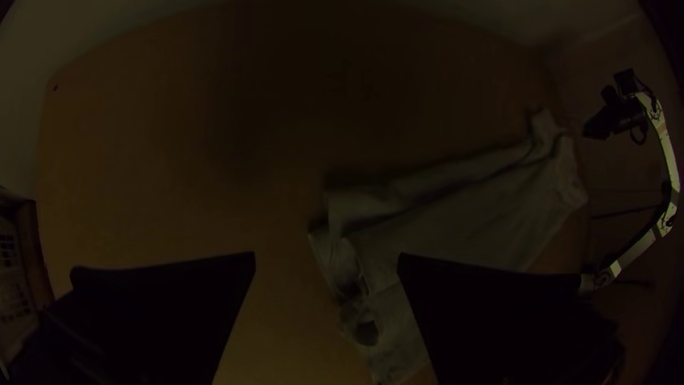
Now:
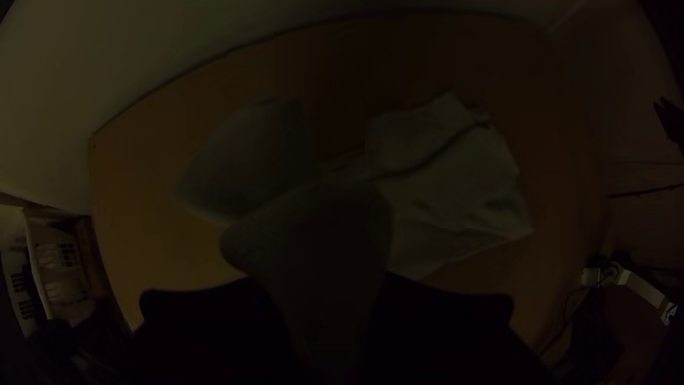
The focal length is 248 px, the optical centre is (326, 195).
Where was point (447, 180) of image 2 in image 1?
[521, 184]
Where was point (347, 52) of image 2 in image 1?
[430, 38]
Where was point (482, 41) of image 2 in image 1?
[516, 64]
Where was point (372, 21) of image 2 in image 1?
[442, 18]
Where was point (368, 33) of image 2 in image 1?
[442, 27]
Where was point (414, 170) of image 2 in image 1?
[504, 170]
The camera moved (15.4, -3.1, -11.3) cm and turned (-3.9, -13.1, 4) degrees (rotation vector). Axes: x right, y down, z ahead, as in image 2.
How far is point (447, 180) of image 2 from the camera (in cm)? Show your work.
Same point in image 1: (521, 184)
Lens distortion: too large to triangulate
Depth by eye ~ 30.4 cm
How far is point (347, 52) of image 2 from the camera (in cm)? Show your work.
Same point in image 1: (430, 38)
Lens distortion: too large to triangulate
Depth by eye ~ 33.0 cm
